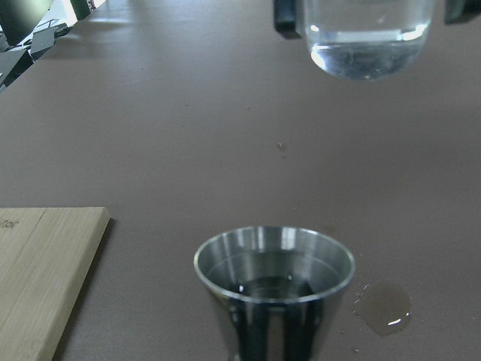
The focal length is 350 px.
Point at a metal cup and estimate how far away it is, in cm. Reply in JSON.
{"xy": [274, 280], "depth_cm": 12.5}
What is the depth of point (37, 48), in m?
0.893
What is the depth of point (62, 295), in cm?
28.8
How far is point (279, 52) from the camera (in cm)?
64.7
